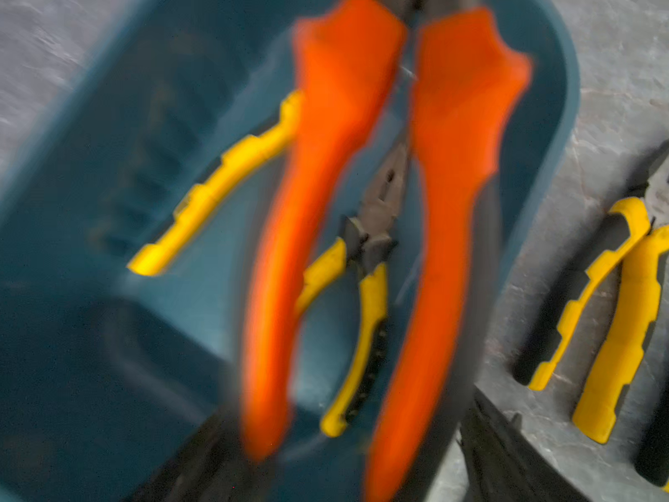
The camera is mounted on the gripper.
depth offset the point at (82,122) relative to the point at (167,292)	-0.05 meters
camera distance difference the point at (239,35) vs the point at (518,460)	0.08 meters
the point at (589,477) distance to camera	0.15 meters
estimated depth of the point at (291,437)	0.15 meters
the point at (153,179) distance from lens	0.15 meters
